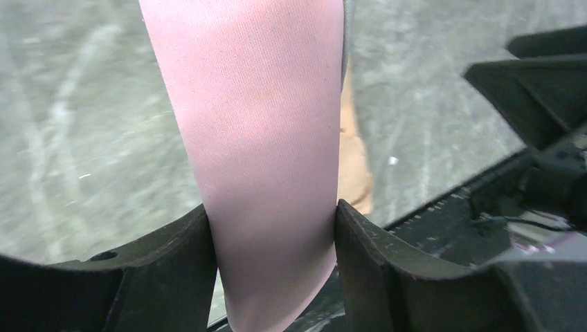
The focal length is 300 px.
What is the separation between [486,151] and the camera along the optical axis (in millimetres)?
391

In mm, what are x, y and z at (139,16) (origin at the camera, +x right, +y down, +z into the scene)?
(-137, -135, 265)

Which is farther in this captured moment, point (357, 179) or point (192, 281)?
point (357, 179)

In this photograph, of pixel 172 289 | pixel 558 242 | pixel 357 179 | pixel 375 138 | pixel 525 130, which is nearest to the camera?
pixel 172 289

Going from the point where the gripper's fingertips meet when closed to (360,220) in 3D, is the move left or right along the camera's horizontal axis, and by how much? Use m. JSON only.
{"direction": "right", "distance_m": 0.031}

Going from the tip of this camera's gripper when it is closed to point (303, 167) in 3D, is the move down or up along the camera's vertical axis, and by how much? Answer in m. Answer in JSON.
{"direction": "up", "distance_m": 0.018}

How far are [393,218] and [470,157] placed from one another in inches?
5.15

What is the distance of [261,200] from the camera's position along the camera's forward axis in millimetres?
109

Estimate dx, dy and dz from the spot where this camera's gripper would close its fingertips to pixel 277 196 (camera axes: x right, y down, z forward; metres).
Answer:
(0.000, -0.007, -0.039)

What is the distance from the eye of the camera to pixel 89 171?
0.909ft

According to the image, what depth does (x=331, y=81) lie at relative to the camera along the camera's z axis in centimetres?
10.1

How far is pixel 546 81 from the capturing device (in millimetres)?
190

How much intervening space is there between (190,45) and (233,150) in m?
0.034

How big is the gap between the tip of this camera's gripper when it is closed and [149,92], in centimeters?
20.2

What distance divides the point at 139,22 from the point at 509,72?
0.301 m

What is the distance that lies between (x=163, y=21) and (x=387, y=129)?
0.303 metres

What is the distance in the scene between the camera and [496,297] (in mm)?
36

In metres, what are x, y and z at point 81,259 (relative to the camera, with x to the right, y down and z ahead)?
(-0.206, 0.089, 0.288)

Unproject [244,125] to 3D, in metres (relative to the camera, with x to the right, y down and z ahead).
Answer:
(-0.016, -0.014, 0.096)

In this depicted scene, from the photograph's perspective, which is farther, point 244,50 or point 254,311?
point 254,311

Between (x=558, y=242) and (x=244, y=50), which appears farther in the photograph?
(x=558, y=242)

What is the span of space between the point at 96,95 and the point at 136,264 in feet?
0.856

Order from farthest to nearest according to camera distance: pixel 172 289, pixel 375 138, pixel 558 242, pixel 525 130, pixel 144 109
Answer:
pixel 558 242 > pixel 375 138 > pixel 144 109 > pixel 525 130 > pixel 172 289

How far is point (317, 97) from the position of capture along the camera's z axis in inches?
3.92

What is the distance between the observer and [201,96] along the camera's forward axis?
9.1 cm

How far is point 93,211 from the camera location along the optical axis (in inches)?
11.18

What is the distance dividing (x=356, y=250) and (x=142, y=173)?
25.6 cm
